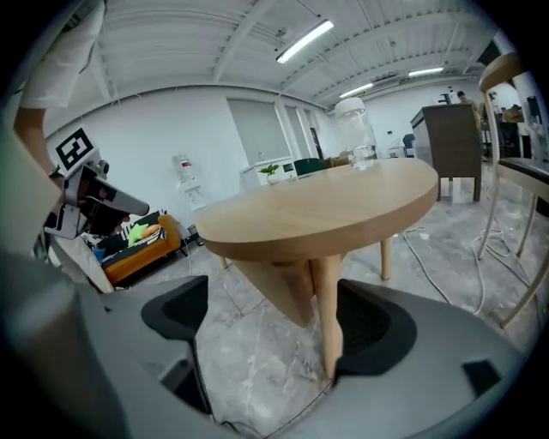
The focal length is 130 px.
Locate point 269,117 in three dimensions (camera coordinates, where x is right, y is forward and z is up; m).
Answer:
(-0.121, 2.917, 2.597)

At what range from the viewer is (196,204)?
1655 mm

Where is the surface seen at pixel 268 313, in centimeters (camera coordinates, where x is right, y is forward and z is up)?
(-2.6, 45.9, -39.8)

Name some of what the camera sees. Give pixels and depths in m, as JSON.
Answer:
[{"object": "table leg", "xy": [330, 318], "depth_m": 0.146}]

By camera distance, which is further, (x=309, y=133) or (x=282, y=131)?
(x=309, y=133)

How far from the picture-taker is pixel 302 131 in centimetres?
372.7

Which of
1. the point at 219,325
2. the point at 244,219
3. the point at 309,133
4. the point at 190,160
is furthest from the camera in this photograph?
the point at 309,133

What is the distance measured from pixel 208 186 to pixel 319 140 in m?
4.308

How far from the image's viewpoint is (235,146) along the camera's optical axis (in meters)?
2.266

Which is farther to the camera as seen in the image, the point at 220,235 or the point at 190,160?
the point at 190,160

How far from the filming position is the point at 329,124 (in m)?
4.658

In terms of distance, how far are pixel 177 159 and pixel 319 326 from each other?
224.0 cm

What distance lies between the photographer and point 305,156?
12.473 ft

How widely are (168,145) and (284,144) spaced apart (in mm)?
2704

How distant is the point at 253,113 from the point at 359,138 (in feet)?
11.135

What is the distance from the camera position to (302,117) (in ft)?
11.964

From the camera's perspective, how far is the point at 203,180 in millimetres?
1959

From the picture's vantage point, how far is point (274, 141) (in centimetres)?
303.2
